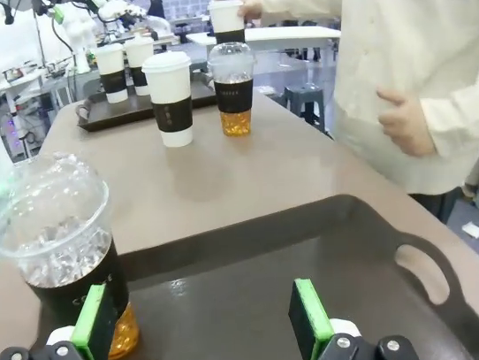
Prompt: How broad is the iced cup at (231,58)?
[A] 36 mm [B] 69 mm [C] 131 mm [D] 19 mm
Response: [B]

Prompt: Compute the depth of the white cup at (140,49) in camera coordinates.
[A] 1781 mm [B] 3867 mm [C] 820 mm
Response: [C]

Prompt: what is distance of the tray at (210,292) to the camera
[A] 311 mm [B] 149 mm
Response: [A]

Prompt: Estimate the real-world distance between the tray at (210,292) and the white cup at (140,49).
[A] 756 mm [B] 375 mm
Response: [A]

